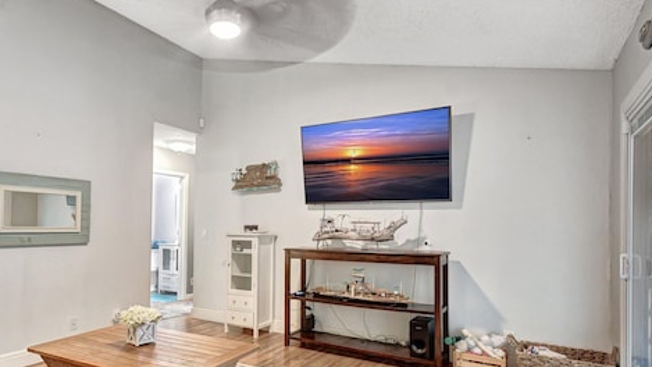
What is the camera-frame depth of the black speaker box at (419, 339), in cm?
360.5
